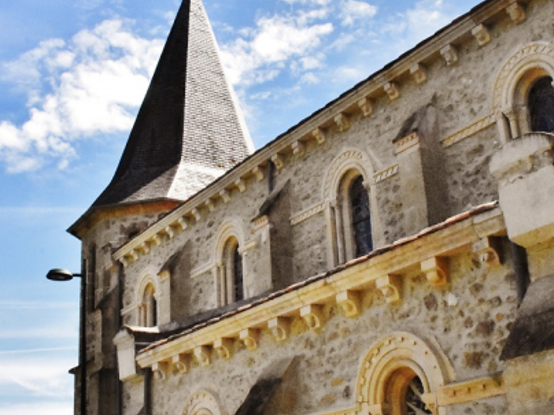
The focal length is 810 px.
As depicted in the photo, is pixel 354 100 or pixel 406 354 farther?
pixel 354 100

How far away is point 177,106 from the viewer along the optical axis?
1018 inches

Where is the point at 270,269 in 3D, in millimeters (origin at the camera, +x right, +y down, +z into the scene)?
(-116, 1177, 15502)

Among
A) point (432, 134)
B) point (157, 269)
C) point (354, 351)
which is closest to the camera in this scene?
point (354, 351)

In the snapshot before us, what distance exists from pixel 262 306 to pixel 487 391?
150 inches

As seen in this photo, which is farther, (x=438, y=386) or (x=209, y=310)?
(x=209, y=310)

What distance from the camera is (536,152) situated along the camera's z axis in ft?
23.1

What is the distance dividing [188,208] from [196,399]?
23.7 ft

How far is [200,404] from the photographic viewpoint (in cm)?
1255

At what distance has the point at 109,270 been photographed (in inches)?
919

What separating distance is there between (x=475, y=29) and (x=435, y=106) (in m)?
1.43

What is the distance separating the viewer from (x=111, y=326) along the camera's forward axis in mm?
22239

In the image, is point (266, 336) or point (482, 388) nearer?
point (482, 388)

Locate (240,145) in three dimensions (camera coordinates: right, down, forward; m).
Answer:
(-1.14, -1.95, 25.53)

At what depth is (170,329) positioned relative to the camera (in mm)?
15529

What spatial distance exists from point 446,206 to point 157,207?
12544mm

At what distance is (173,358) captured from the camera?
13.2 m

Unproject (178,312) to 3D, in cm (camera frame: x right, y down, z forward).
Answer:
(-229, 247, 1908)

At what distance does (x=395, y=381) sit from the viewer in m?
9.19

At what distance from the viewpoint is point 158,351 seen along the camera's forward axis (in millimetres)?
13487

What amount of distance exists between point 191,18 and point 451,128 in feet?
59.5

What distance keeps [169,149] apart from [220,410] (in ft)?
45.8

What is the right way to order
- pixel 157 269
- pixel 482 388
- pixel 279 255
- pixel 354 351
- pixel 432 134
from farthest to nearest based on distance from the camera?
pixel 157 269, pixel 279 255, pixel 432 134, pixel 354 351, pixel 482 388
